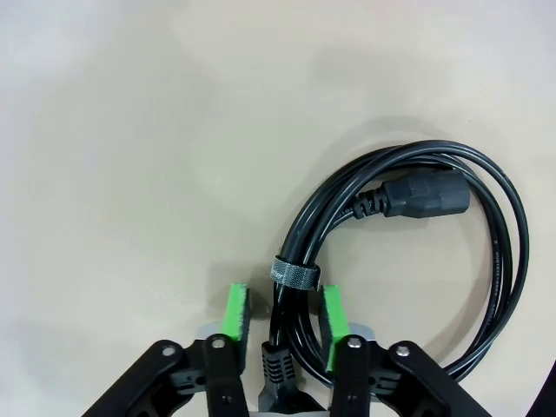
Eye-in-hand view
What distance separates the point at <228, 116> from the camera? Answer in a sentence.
It's 149 mm away.
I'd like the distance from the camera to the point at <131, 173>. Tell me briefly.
Somewhere near 150 mm.
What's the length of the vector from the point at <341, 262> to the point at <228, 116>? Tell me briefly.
Close to 93 mm.
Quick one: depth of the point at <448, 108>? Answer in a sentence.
I'd estimate 154 mm.
